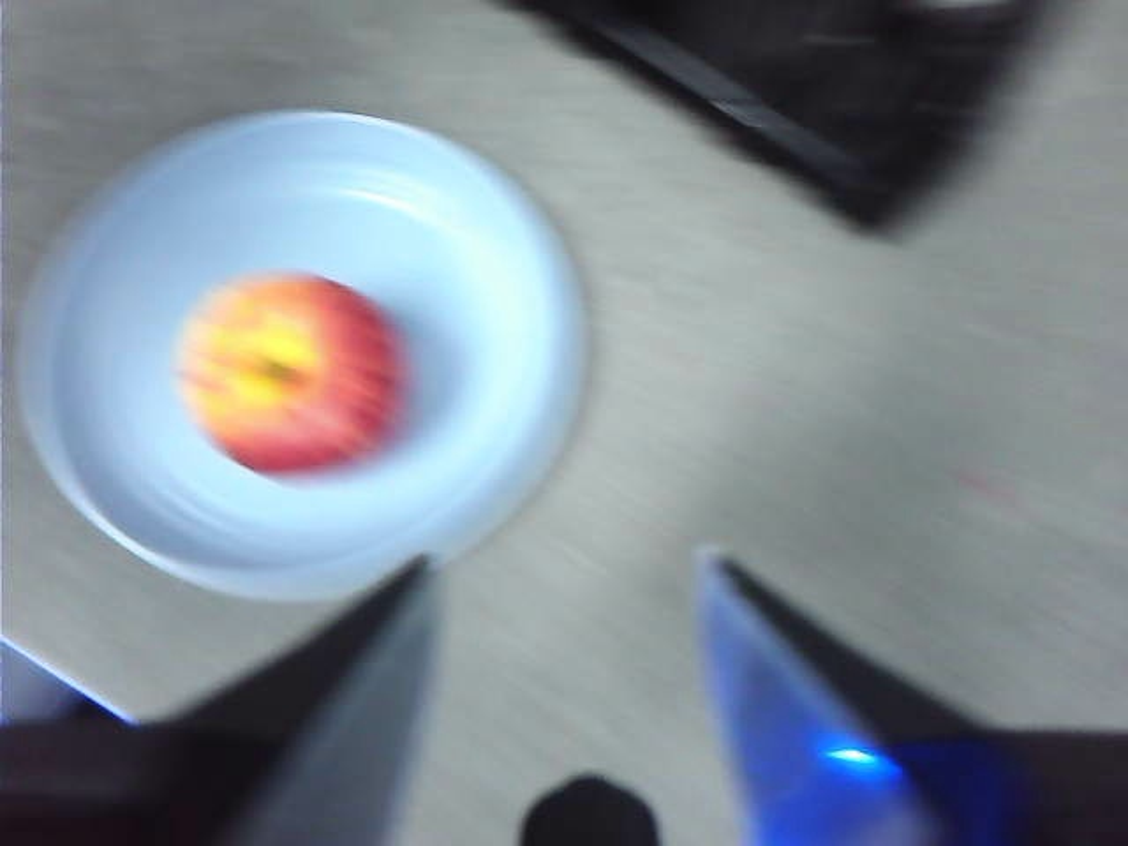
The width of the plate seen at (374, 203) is 22.6 cm.
